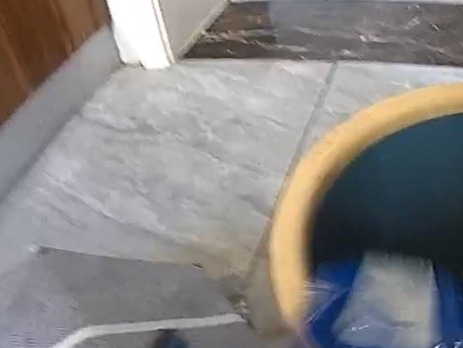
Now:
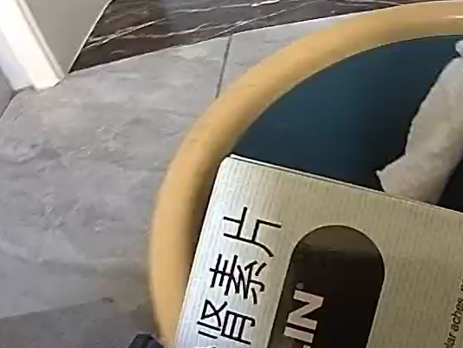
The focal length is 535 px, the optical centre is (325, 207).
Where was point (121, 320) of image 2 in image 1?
[209, 285]
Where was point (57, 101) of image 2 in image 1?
[163, 84]
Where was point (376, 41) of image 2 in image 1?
out of view
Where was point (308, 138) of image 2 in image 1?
[402, 170]
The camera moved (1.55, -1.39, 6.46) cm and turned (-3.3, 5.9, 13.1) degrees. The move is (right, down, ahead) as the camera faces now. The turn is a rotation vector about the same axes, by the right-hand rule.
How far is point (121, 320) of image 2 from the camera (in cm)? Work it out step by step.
Match in image 1: (209, 285)
Lens distortion: too large to triangulate
Depth by eye ≈ 31.3 cm
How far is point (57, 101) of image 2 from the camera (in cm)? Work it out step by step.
Match in image 1: (163, 84)
Lens distortion: too large to triangulate
Depth by eye ≈ 79.7 cm
